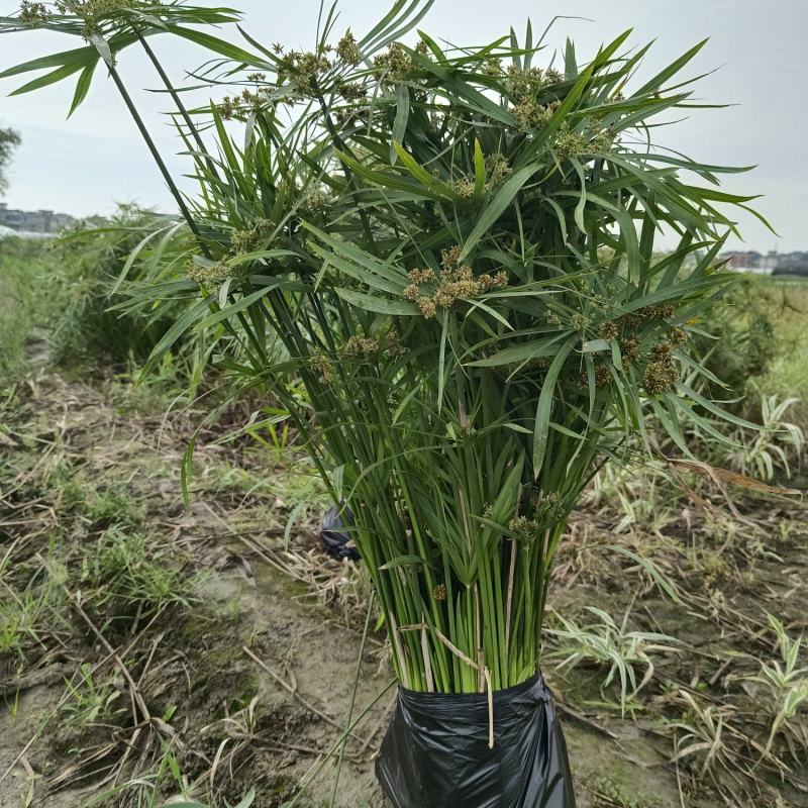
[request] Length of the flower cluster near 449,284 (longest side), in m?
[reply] 0.125 m
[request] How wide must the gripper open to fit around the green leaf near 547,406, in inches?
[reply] 0.7 in
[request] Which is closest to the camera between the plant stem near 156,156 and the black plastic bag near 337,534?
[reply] the plant stem
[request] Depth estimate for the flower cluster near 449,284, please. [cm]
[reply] 130.1 cm
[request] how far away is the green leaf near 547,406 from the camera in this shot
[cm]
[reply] 133.5 cm
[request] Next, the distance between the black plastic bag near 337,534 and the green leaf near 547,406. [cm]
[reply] 144.0 cm
